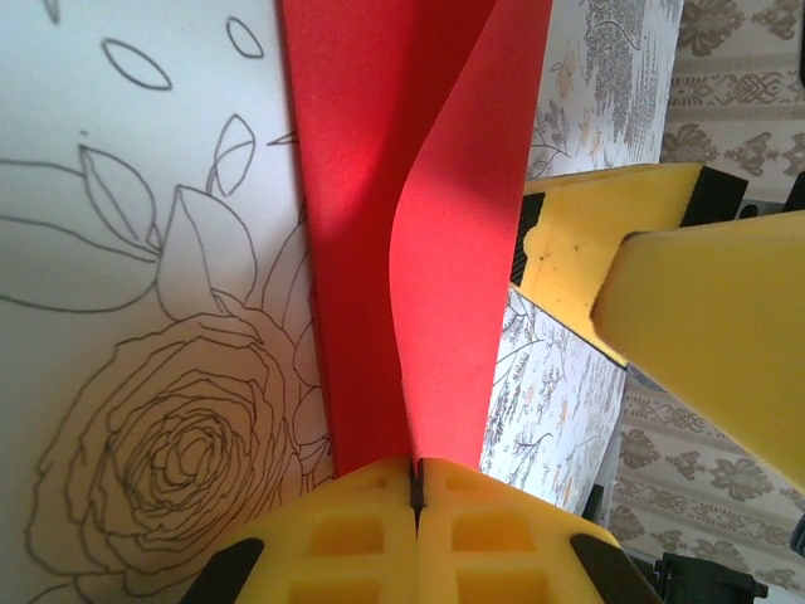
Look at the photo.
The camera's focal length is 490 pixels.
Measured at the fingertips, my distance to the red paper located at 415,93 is 73 mm.
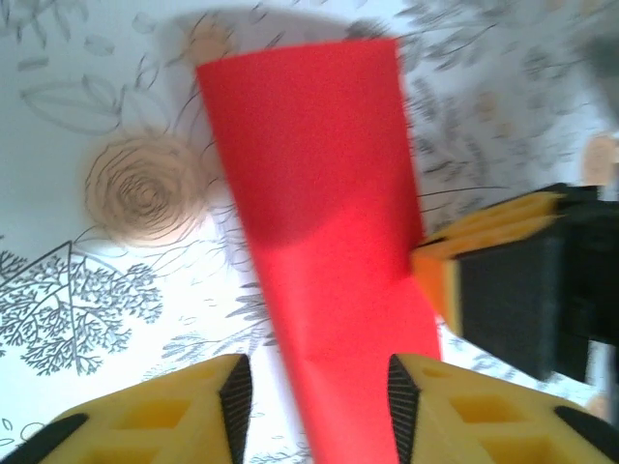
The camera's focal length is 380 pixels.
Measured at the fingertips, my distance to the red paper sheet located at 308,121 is 87 mm.
